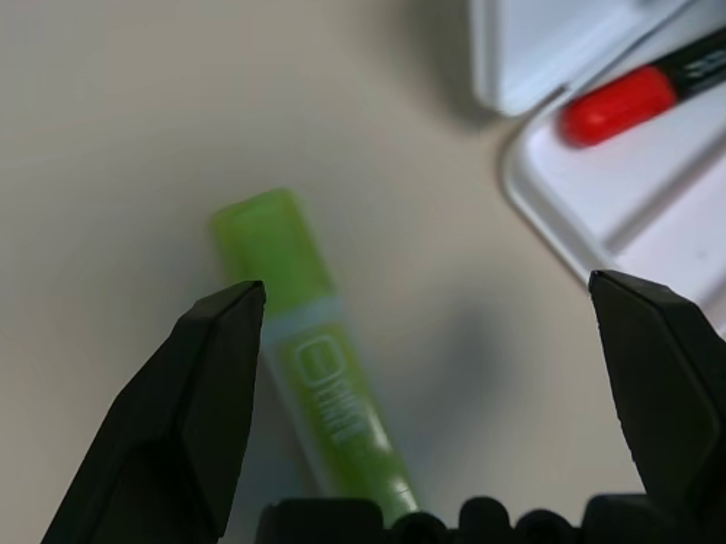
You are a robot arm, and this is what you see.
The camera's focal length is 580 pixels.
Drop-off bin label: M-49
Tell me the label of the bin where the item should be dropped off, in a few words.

Bin M-49

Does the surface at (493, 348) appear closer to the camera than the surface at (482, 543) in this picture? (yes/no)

No

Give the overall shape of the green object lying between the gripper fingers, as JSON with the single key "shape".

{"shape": "long and narrow"}

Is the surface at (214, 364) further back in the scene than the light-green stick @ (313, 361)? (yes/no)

No

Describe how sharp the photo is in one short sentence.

The photo is blurry and soft, so the printed lettering is hard to read.

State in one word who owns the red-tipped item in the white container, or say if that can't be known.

Unknown

